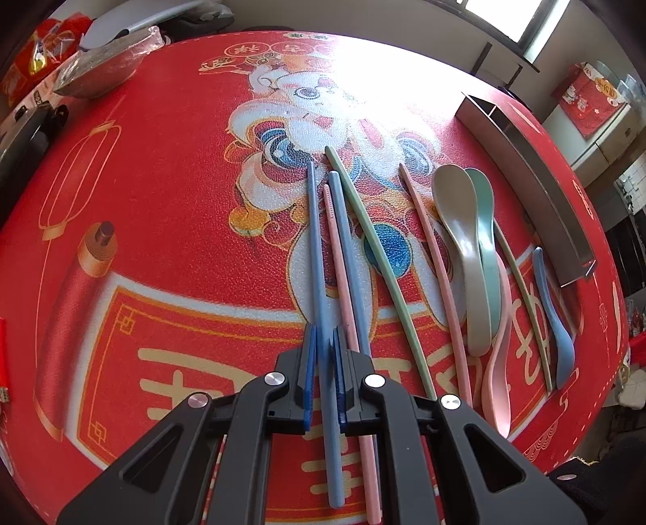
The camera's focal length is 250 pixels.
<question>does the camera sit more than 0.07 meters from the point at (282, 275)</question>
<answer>Yes.</answer>
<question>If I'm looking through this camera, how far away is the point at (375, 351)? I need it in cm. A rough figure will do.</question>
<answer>Approximately 13 centimeters.</answer>
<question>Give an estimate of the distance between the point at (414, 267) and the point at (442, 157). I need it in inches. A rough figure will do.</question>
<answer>Approximately 5 inches.</answer>
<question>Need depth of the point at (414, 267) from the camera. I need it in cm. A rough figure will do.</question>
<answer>Approximately 16 centimeters.</answer>
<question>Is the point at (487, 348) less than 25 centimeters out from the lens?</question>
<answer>Yes.</answer>
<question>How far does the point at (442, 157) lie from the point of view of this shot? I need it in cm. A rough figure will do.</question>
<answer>Approximately 21 centimeters.</answer>
